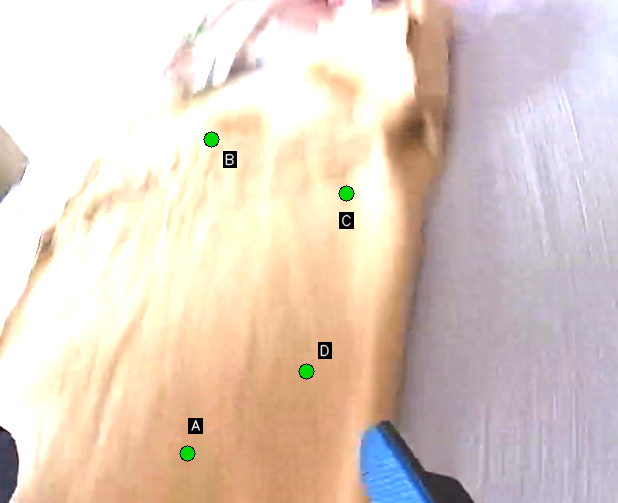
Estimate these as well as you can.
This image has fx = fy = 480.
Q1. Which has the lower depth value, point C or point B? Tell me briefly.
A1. Point C, I think.

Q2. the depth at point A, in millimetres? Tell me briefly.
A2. Depth: 191mm.

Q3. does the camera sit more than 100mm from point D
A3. Yes.

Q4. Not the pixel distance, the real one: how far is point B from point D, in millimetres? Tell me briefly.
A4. About 267mm, straight-line.

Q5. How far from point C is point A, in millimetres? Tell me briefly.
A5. About 155mm, straight-line.

